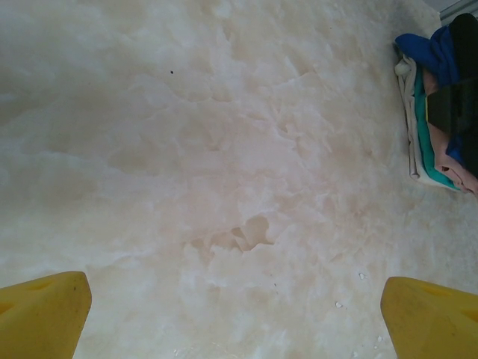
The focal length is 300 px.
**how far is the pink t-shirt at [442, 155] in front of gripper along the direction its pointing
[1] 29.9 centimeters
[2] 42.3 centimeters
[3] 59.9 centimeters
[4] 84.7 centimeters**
1

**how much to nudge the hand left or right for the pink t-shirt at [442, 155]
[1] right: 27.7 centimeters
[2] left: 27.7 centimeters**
1

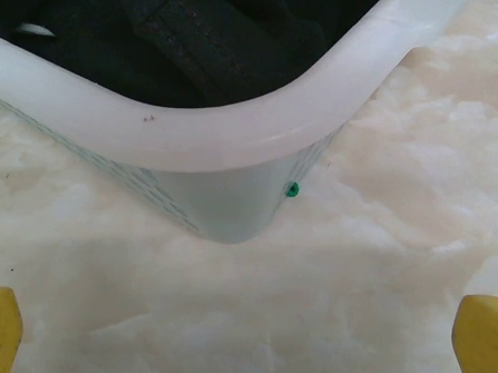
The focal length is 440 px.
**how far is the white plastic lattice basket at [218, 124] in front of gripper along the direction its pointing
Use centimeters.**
1.2 centimeters

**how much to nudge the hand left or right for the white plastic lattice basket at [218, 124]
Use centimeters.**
left: 0.4 centimeters

